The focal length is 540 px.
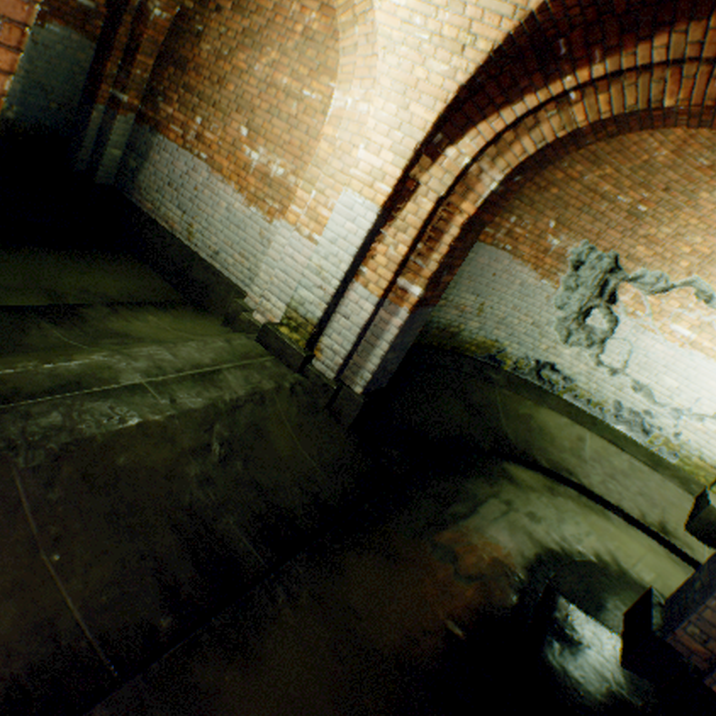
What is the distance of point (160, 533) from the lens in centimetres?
343

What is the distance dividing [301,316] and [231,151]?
98.1 inches

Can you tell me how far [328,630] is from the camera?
3.77 meters

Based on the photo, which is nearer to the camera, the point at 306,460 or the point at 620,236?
the point at 306,460

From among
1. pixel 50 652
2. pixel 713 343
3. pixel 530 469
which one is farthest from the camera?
pixel 713 343

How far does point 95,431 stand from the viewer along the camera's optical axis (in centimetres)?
343

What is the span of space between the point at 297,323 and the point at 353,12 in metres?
3.16

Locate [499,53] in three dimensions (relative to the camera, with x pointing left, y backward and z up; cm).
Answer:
(-108, -423, 238)

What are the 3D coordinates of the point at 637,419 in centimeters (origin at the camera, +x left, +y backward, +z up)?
(-434, -921, -94)

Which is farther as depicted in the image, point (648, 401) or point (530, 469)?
point (648, 401)

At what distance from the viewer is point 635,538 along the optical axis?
781cm

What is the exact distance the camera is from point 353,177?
5157 millimetres

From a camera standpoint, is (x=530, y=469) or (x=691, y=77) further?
(x=530, y=469)

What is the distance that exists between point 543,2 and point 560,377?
21.0 ft

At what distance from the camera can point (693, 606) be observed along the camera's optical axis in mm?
4722

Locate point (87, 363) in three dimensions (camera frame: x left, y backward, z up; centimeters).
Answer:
(209, -396, -4)

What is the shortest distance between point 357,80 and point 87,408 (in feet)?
12.8

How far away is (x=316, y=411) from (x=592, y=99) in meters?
3.66

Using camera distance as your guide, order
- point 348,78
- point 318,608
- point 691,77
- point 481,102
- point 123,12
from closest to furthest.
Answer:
point 318,608 → point 691,77 → point 481,102 → point 348,78 → point 123,12

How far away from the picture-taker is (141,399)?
395cm

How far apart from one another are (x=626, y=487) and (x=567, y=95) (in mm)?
6281

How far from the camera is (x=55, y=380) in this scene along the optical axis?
11.9 ft

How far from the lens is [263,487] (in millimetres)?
4356
